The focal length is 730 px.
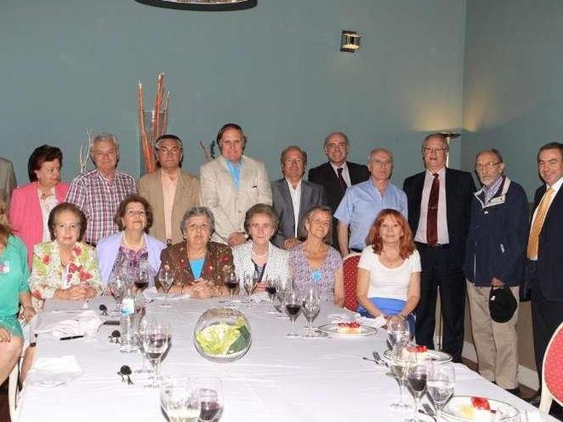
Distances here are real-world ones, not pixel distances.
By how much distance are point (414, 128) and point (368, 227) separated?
6.58 ft

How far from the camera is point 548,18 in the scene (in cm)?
550

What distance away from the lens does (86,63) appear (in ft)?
20.6

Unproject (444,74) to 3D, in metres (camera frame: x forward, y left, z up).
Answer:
(6.97, -1.54, 1.29)

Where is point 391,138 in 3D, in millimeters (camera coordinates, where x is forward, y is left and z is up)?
(6907, -1027, 680)

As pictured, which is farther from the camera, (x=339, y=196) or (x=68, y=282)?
(x=339, y=196)

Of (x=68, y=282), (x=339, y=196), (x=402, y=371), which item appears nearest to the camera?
(x=402, y=371)

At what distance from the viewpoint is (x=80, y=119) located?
630 cm

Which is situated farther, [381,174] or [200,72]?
[200,72]

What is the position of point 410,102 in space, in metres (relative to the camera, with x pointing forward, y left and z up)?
(6.95, -1.22, 1.02)

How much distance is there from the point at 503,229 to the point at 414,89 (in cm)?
244

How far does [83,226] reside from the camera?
4.07m

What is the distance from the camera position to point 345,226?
17.7ft

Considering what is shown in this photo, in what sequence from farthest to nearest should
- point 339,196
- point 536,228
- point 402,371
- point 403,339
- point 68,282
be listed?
point 339,196 → point 536,228 → point 68,282 → point 403,339 → point 402,371

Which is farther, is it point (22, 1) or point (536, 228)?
point (22, 1)

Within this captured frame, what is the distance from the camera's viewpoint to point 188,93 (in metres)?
6.48

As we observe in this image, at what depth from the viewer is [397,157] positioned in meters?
6.92

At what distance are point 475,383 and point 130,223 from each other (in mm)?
2420

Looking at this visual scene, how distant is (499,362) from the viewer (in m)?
5.08

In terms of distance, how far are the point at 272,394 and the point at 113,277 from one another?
1.50 m

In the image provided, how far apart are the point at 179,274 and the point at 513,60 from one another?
3.46m

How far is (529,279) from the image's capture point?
4696 mm

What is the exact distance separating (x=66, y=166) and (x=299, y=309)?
155 inches
